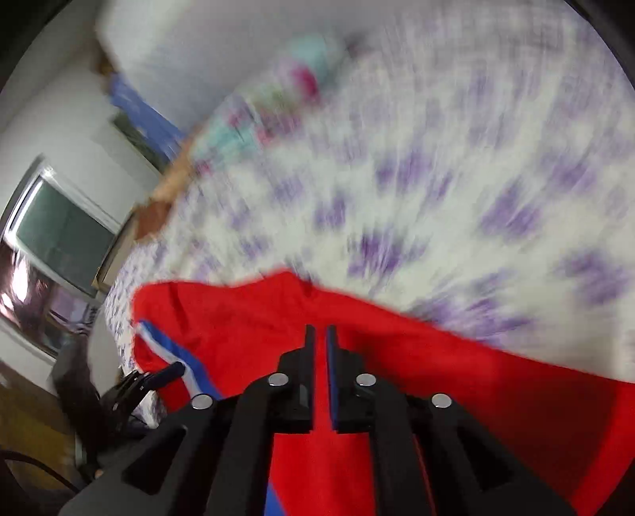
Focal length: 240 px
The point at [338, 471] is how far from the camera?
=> Depth: 10.9 centimetres.
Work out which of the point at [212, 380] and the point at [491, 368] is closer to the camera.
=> Should be the point at [491, 368].
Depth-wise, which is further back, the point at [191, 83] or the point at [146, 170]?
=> The farther one is the point at [146, 170].
